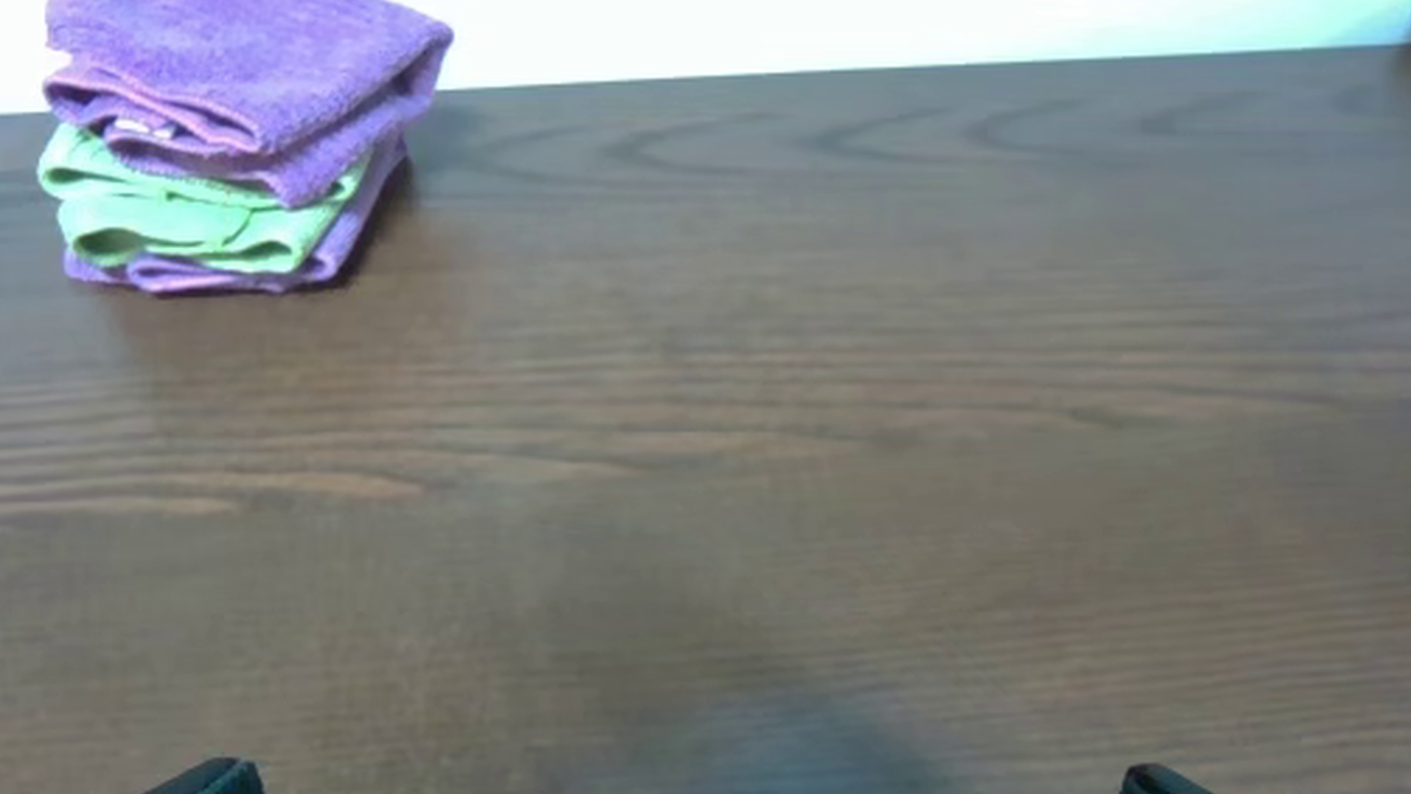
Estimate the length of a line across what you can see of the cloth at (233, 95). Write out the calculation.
True size ≈ 15.8 cm
Opposite edges: (49, 95), (430, 95)
Size in pixels = 430 - 49 = 381 px
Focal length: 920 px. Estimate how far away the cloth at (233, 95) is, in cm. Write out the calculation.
Depth = focal length × true size / size in pixels = 920 × 15.8 / 381 = 38.2 cm
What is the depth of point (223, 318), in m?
0.39
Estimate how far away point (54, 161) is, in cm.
36.5
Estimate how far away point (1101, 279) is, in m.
0.41
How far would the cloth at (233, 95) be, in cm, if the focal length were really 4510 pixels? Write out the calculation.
Depth = focal length × true size / size in pixels = 4510 × 15.8 / 381 = 187.0 cm
